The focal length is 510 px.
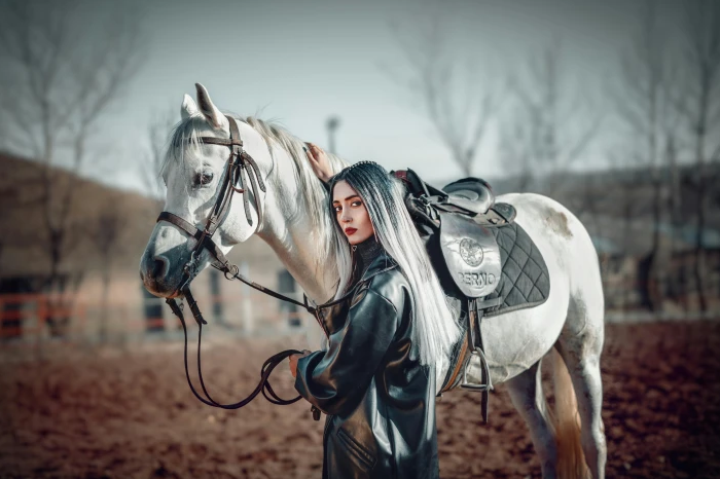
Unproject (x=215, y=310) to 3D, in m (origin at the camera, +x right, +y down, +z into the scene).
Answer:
(-4.01, 1.98, 14.03)

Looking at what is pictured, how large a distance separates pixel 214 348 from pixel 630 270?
18299mm

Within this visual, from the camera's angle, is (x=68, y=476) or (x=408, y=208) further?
(x=68, y=476)

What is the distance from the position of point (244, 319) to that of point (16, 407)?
22.0ft

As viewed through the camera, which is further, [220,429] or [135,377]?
[135,377]

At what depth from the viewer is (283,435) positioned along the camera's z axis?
211 inches

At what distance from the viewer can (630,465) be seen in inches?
159

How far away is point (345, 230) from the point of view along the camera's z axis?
172 cm

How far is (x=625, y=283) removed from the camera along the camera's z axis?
16268 millimetres

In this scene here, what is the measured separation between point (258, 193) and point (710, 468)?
4.00 m

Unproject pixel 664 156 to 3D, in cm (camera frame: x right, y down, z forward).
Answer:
(1031, -280, 1736)

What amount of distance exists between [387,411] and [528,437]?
3859 mm

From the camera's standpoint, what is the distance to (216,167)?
2.06 metres

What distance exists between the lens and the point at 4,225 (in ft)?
60.7

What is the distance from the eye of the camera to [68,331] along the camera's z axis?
12141mm

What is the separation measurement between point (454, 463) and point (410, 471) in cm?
314

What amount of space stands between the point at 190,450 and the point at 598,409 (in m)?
3.79

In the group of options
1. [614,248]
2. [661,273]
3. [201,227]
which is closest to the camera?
[201,227]

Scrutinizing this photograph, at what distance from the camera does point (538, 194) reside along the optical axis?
3236 mm

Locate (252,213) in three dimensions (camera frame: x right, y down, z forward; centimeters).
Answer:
(-45, -11, 212)

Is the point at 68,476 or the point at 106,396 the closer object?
the point at 68,476

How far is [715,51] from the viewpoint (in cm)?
1661

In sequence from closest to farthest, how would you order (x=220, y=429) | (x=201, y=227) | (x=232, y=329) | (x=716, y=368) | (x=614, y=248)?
1. (x=201, y=227)
2. (x=220, y=429)
3. (x=716, y=368)
4. (x=232, y=329)
5. (x=614, y=248)
